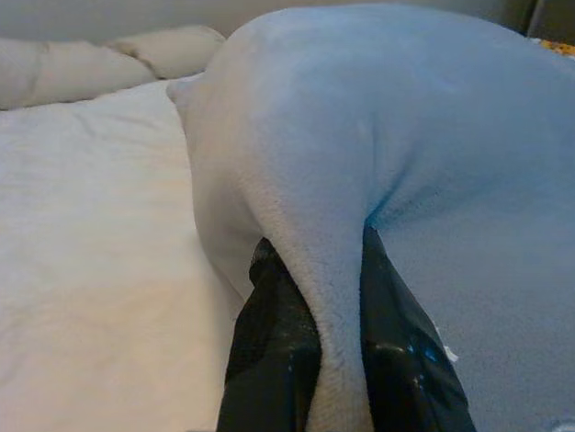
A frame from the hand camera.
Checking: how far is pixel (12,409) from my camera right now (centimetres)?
29.3 centimeters
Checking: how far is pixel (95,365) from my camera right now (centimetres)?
32.3 centimeters
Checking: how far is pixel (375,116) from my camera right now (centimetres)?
10.5 centimeters
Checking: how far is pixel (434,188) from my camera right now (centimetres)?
11.1 centimeters
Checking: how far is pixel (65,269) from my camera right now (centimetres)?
41.7 centimeters
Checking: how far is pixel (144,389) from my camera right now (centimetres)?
30.7 centimeters
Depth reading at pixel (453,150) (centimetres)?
11.1 centimeters
